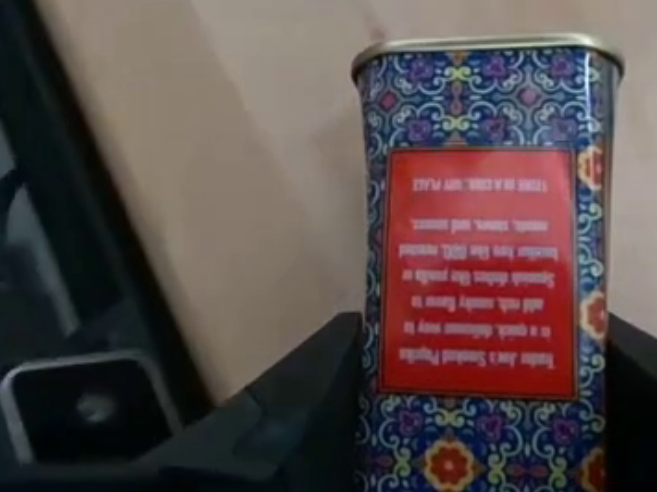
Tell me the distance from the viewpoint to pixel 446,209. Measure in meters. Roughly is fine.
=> 0.09 meters
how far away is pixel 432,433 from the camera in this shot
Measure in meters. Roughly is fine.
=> 0.09 meters
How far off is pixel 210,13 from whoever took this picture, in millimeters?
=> 187 millimeters
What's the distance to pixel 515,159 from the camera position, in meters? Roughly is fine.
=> 0.09 meters
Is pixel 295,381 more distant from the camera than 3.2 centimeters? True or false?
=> true
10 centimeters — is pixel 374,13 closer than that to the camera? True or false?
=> false
